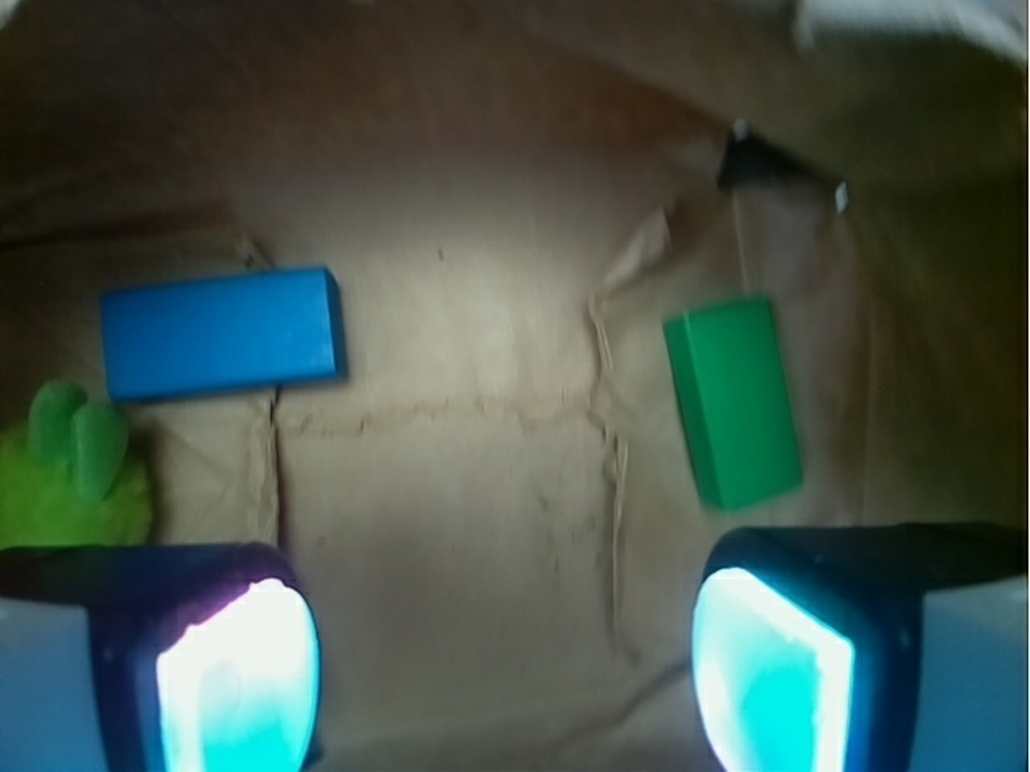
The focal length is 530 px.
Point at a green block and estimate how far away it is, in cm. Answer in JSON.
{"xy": [733, 404], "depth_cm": 16.9}
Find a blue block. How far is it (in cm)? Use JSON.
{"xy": [222, 333], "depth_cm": 14.6}
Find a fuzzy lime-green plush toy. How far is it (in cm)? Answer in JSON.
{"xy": [66, 473], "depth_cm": 12.9}
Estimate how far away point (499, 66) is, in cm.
17.7
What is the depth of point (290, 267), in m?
0.16
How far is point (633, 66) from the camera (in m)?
0.19
